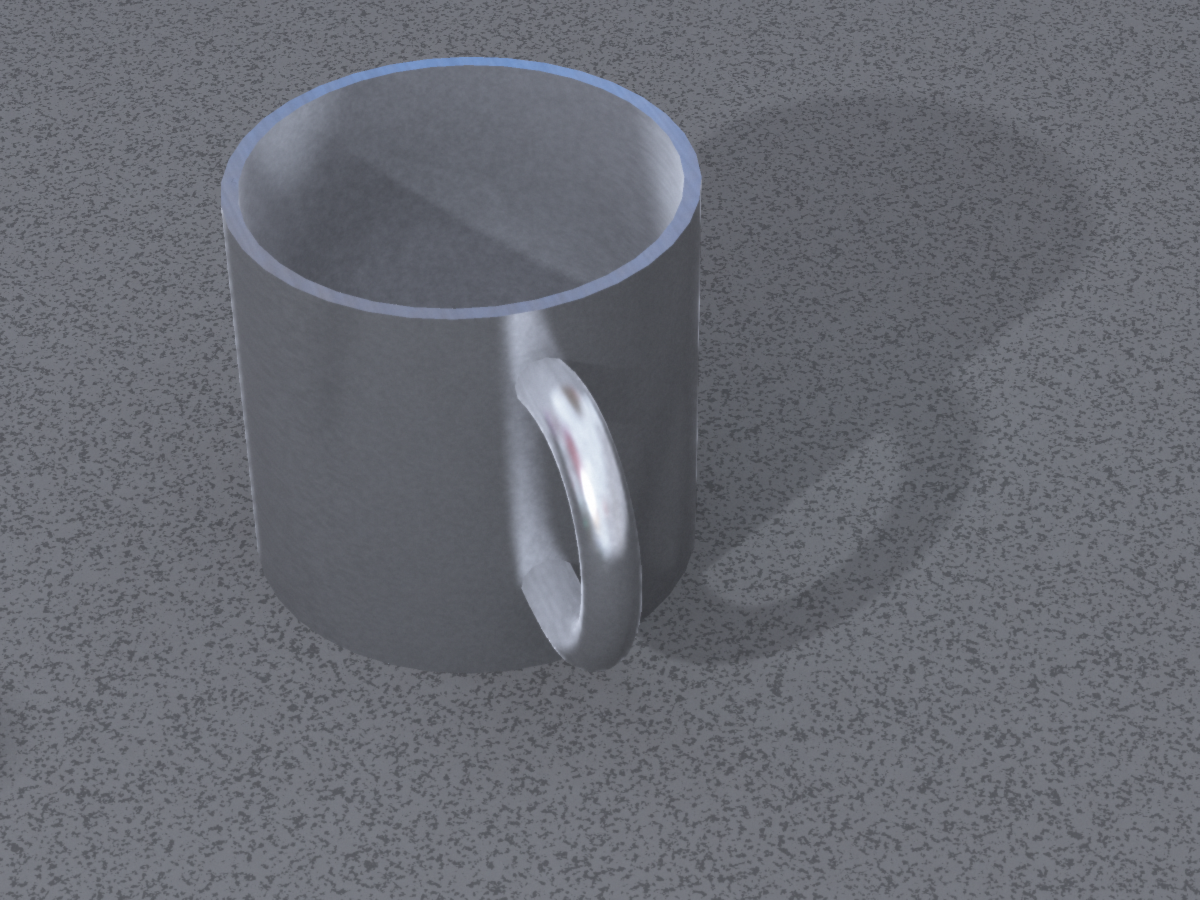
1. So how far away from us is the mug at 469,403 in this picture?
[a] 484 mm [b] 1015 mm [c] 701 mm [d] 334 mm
a
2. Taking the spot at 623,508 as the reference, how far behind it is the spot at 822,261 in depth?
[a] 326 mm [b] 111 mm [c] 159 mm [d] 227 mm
c
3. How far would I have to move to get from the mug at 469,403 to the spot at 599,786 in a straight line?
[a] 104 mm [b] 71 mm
b
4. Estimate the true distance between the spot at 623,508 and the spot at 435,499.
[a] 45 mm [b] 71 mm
a
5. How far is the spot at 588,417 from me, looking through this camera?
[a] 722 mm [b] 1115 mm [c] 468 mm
c
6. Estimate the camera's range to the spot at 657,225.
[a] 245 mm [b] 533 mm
b
